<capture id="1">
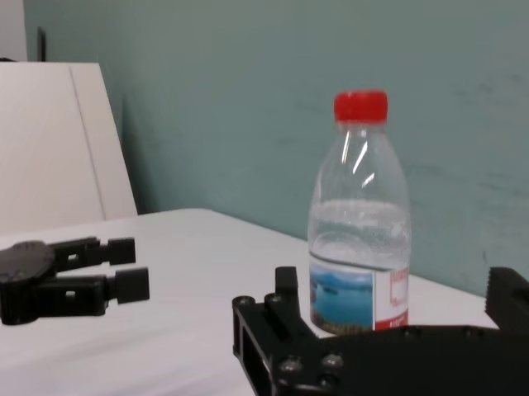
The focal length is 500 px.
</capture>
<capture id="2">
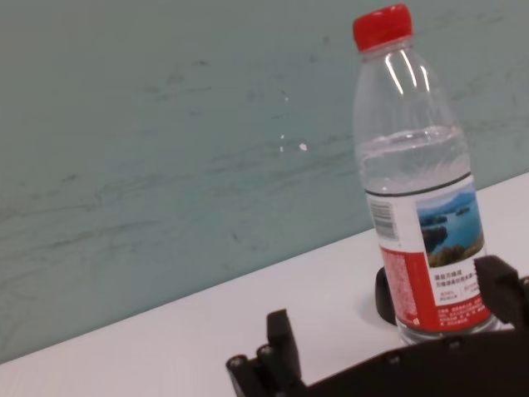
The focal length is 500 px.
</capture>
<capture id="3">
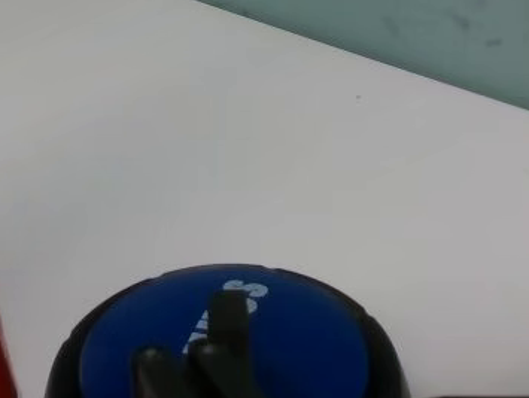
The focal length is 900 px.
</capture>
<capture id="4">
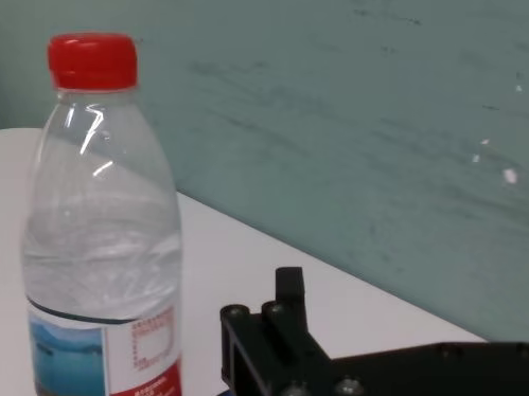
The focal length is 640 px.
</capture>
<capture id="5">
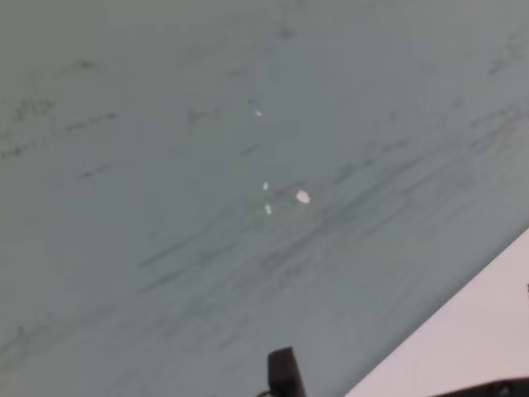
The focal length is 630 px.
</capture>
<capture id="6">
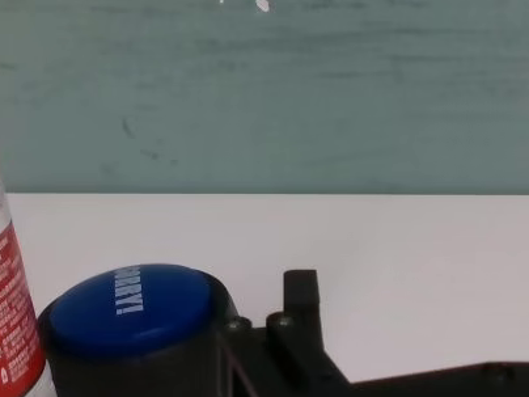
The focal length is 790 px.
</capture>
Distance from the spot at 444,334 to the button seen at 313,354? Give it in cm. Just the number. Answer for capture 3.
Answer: 7
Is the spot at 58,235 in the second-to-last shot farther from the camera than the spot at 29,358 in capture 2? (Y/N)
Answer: N.
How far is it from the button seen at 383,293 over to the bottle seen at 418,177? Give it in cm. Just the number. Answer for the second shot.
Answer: 15
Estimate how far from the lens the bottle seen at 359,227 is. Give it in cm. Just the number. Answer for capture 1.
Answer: 29
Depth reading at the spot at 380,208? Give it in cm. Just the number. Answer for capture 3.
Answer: 31
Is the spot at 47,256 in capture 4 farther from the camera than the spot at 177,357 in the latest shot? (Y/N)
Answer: N.
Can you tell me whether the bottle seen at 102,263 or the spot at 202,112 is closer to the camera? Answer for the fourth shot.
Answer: bottle seen at 102,263
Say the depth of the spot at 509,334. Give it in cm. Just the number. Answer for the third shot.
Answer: 26
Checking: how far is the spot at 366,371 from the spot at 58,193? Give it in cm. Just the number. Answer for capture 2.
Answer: 44
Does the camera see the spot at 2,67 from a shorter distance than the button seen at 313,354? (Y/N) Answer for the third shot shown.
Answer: N.
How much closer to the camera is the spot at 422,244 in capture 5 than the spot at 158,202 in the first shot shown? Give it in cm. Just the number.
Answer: 78
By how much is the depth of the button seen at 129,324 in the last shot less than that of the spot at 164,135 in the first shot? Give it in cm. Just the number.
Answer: 84
